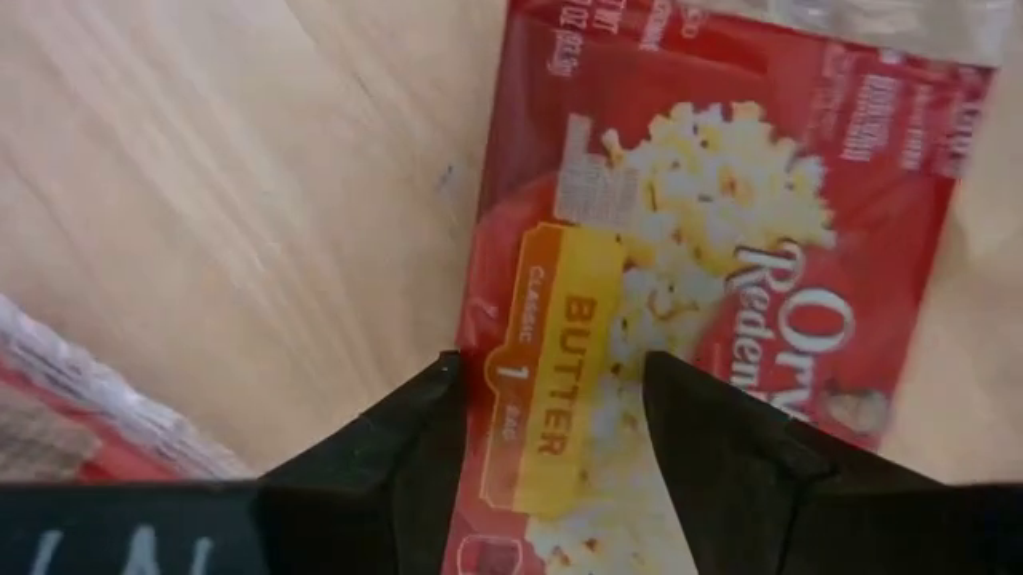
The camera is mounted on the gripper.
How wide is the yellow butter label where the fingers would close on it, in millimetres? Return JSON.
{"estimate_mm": 23}
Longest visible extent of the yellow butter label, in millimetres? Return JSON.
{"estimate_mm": 61}
